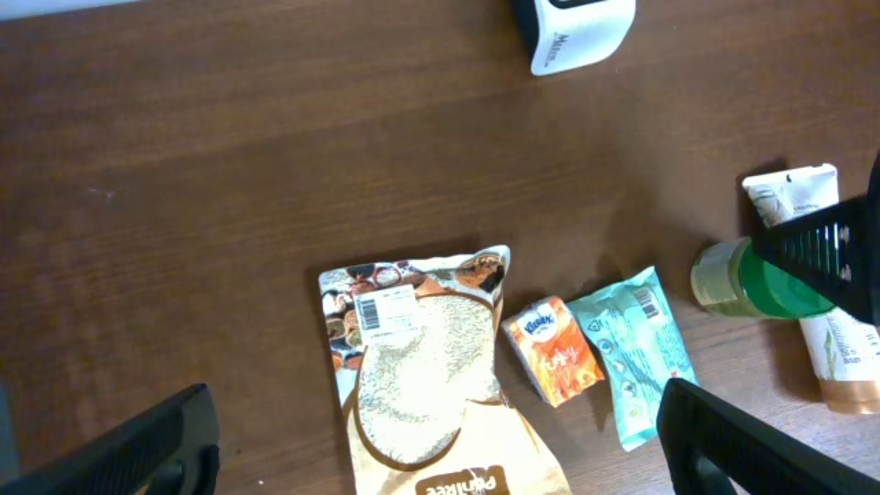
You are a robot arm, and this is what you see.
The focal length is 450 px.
<question>In 3D, how far are the fingertips from the green lid?</question>
<answer>around 12.7 in</answer>
<question>L/R offset to the barcode at (642, 294) from the tips?</question>
<answer>right 6.5 in</answer>
<question>side-to-side offset of the printed white label at (387, 308) from fingertips</question>
<answer>left 1.7 in</answer>
<question>Estimate depth: the printed white label at (387, 308).</question>
<answer>around 14.1 in</answer>
